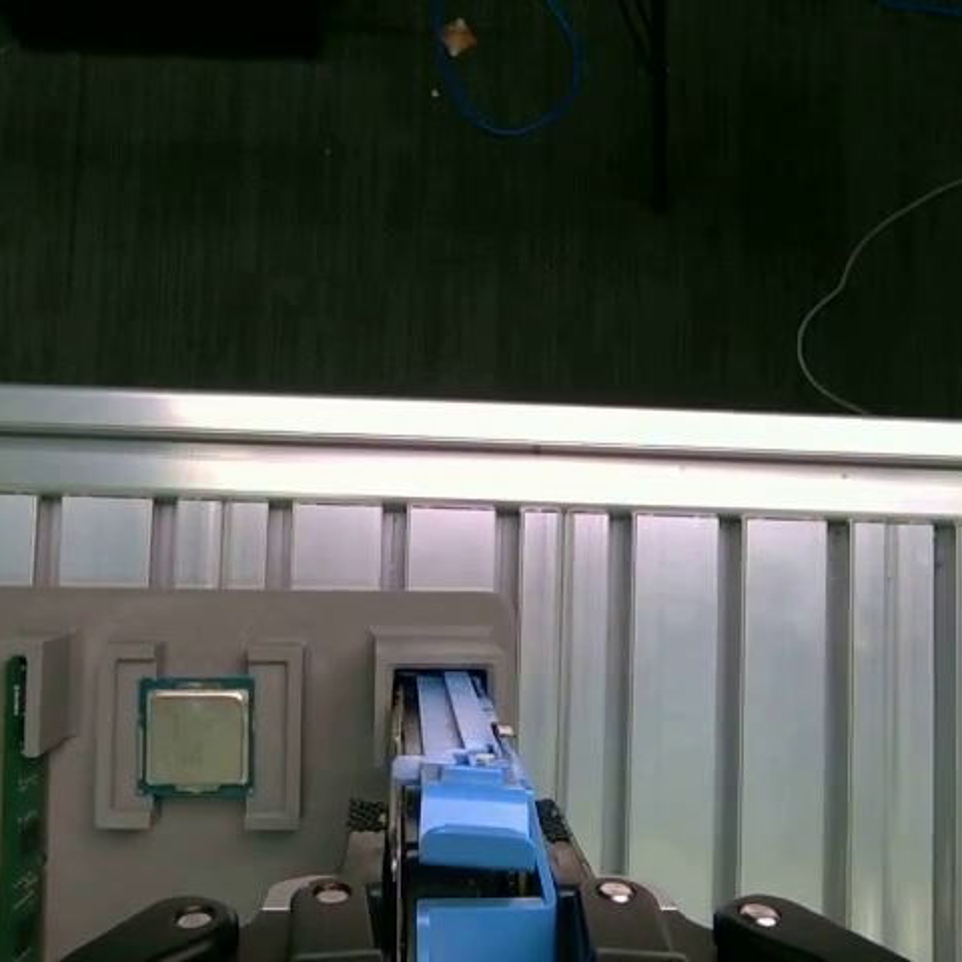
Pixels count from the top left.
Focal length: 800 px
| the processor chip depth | 9.8 inches. |
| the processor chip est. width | 1.4 inches. |
